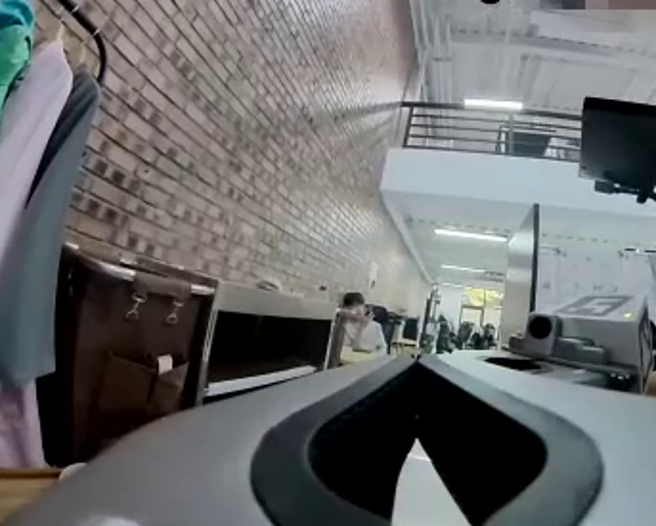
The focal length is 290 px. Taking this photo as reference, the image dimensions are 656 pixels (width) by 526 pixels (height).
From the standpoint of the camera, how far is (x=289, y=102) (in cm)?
163.6

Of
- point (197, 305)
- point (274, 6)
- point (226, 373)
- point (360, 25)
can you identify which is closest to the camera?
point (197, 305)

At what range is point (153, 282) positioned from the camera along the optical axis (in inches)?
24.65

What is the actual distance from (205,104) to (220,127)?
130 mm

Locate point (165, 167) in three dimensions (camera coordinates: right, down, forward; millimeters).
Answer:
(-641, -342, 1062)

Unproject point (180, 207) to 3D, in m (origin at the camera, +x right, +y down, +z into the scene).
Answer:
(-0.608, -0.208, 1.165)

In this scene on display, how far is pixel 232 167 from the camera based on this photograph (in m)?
1.374

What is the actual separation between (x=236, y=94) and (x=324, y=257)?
4.664ft

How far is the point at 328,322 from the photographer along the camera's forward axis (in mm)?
1417

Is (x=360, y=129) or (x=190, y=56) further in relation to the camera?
(x=360, y=129)

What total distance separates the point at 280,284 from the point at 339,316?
54.7 centimetres

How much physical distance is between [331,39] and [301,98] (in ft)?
2.132

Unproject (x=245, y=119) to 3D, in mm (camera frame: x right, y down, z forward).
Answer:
(-443, -701, 1369)

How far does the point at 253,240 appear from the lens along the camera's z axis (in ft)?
5.302

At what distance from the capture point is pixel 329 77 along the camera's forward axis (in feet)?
6.363

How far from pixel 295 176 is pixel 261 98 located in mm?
561

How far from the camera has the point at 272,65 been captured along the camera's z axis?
141.4cm

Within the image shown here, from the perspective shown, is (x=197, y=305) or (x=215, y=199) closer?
(x=197, y=305)

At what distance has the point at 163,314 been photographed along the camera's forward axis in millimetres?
673

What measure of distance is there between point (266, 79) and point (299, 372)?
1468 mm

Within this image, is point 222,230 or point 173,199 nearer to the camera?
point 173,199

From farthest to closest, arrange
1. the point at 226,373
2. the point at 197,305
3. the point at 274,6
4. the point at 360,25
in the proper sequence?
the point at 360,25, the point at 274,6, the point at 226,373, the point at 197,305

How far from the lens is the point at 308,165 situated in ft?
6.471
